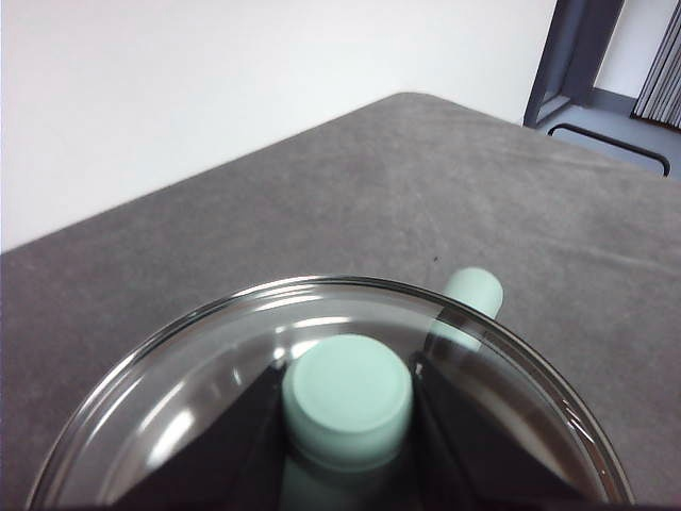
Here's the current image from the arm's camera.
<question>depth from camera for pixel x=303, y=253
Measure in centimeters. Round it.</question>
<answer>47 cm</answer>
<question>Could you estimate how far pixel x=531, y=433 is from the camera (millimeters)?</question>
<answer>149 mm</answer>
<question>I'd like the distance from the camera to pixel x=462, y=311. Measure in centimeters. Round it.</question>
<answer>18 cm</answer>
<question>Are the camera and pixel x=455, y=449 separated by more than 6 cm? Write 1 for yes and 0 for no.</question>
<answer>1</answer>
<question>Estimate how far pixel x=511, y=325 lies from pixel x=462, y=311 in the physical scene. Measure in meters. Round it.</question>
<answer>0.26 m</answer>
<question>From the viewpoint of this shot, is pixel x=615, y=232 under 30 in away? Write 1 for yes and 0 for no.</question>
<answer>1</answer>
